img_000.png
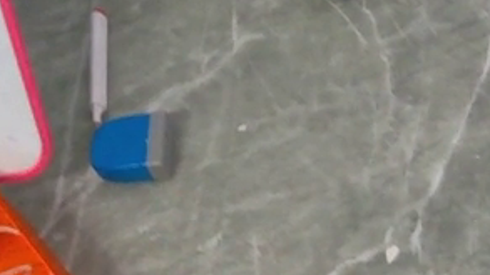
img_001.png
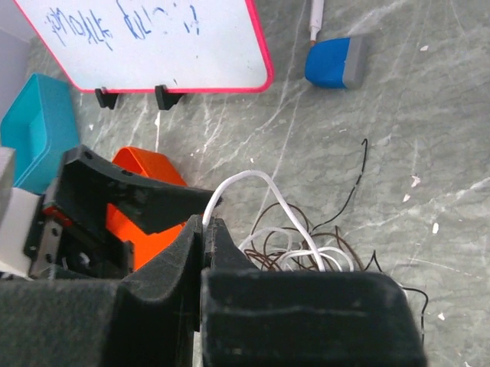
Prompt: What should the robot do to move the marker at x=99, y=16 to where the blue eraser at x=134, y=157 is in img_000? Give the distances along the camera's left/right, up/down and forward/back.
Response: Right: 3.5 cm, down: 11.6 cm, back: 7.8 cm

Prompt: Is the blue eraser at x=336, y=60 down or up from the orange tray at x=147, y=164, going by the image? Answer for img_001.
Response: Up

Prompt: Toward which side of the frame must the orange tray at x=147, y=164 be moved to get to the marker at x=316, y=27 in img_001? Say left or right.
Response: Right

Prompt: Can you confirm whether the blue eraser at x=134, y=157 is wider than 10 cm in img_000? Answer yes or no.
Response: No

